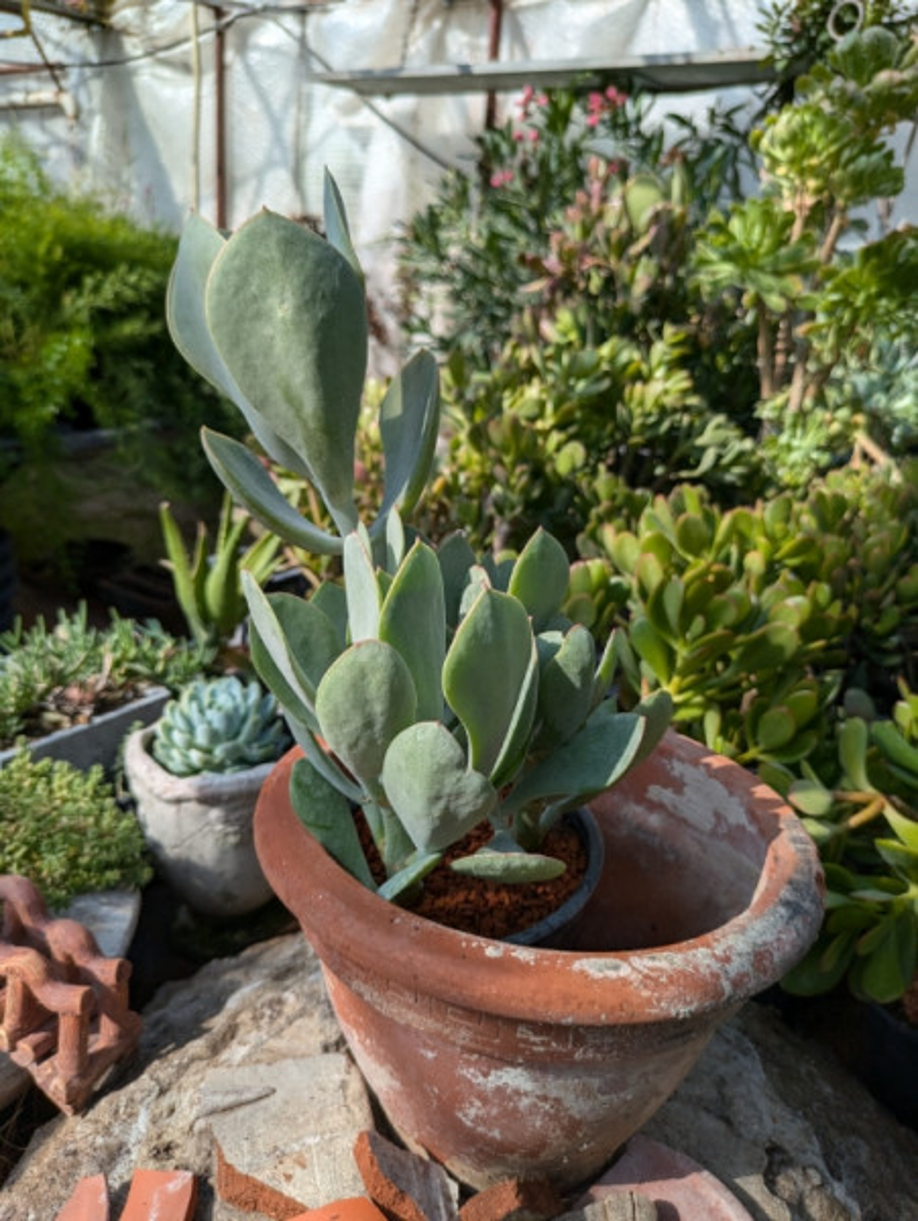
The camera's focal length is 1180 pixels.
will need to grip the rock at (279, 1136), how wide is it 85mm
